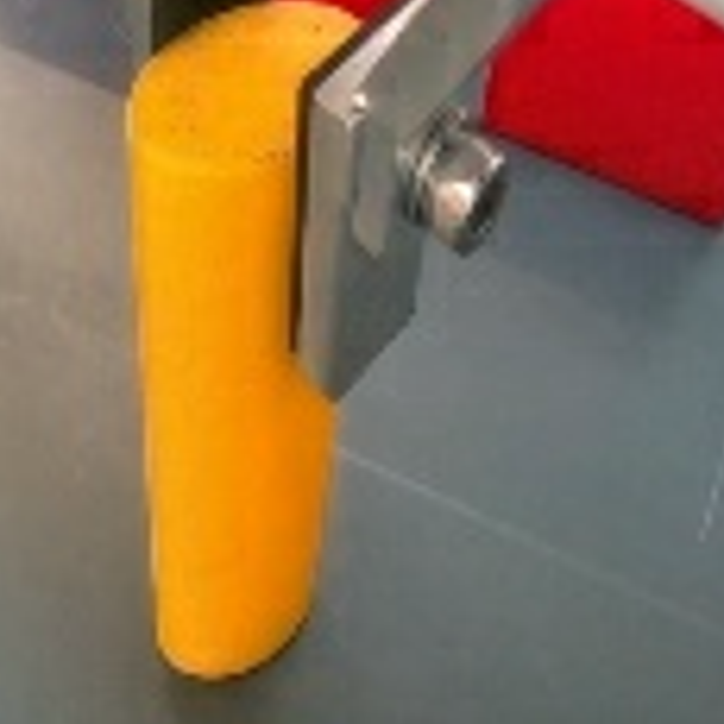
Query: Now find how far pixel <217, 129> is from pixel <639, 292>.
Options: 0.319 metres | 0.660 metres | 0.155 metres
Result: 0.155 metres
Query: Guess how far pixel <639, 292> is from the lens.
Options: 0.993 metres | 0.262 metres | 1.931 metres | 0.510 metres
Result: 0.262 metres
Query: Compute the depth difference, pixel <286, 519> minus pixel <179, 34>.
Options: 0.124 metres | 0.062 metres | 0.031 metres
Result: 0.031 metres
Query: What's the z-distance of pixel <374, 670> from the camera?
Options: 0.201 metres | 0.395 metres | 0.052 metres | 0.102 metres
Result: 0.201 metres
Query: If I'm looking through this camera, how far away is pixel <689, 569>?
Options: 0.226 metres | 0.406 metres
Result: 0.226 metres
Query: Tell me how far into the scene pixel <217, 129> sits, measured from the camera.
Options: 0.137 metres | 0.280 metres
Result: 0.137 metres
